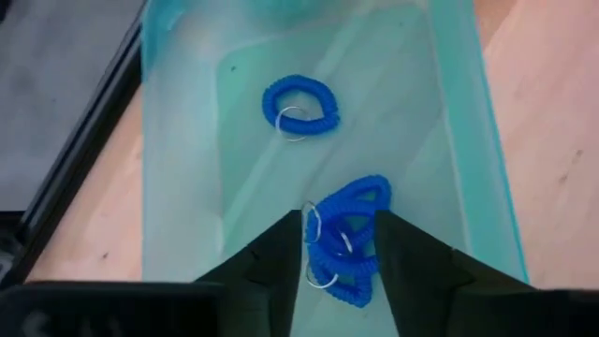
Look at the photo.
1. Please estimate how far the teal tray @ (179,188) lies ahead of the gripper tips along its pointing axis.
That'd be 10 centimeters.
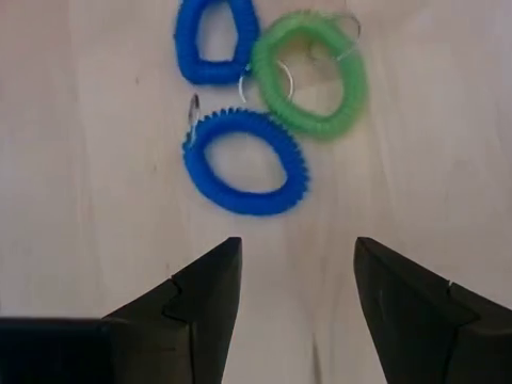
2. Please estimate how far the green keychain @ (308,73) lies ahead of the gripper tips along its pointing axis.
That'd be 7 centimeters.
